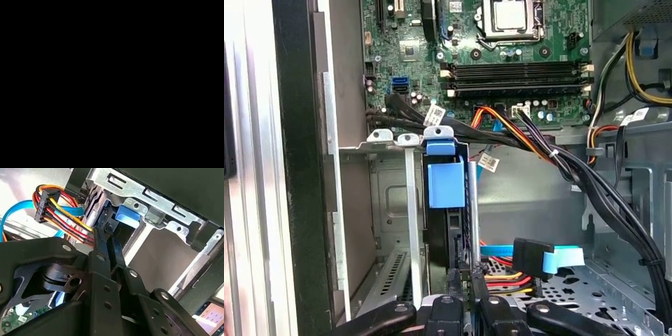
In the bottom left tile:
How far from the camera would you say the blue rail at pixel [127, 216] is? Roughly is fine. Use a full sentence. Measured from the camera, the blue rail at pixel [127, 216] is 15 centimetres away.
